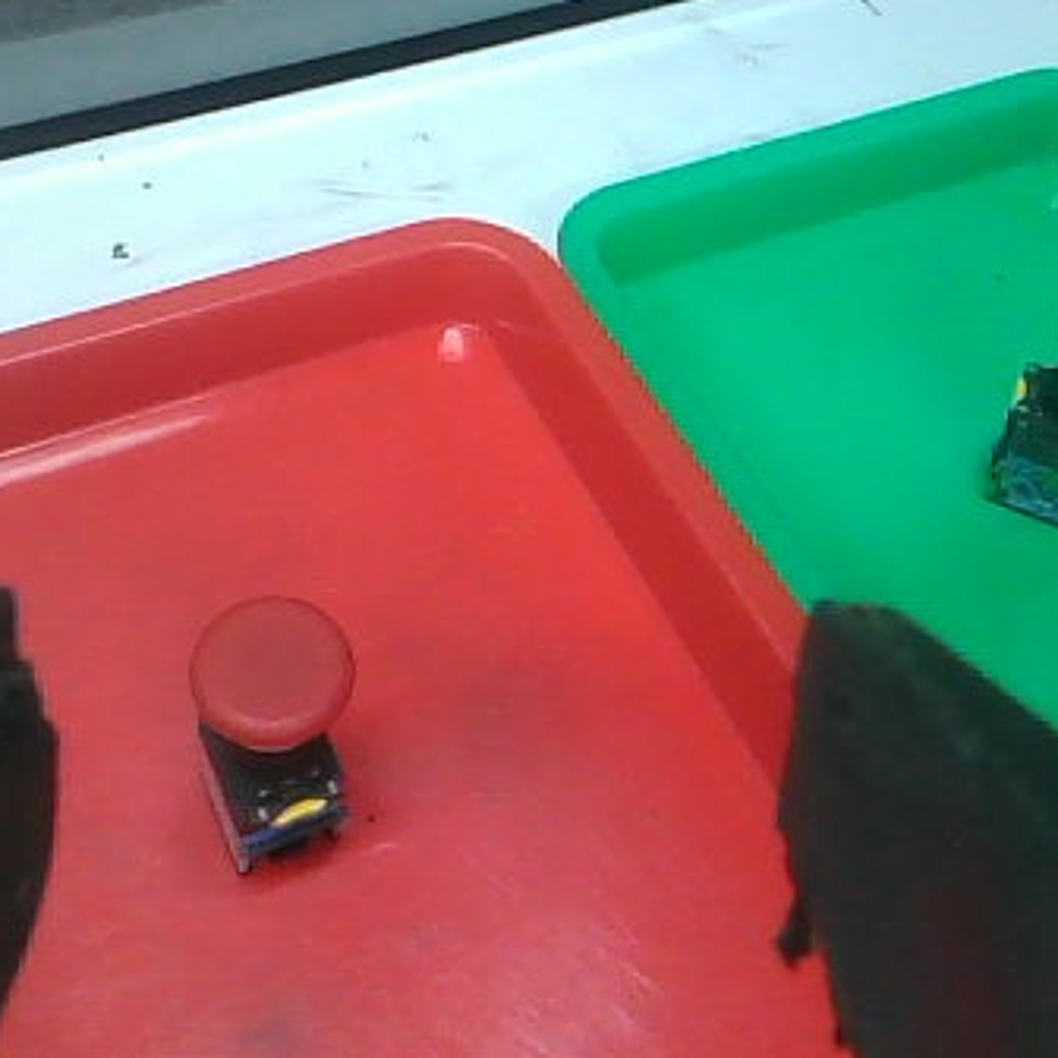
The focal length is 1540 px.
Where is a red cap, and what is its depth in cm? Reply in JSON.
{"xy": [272, 662], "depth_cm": 35.8}
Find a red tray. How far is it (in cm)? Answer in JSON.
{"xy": [392, 426], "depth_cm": 50.3}
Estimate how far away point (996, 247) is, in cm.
58.3
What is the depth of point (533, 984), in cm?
38.8
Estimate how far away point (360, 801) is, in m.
0.41
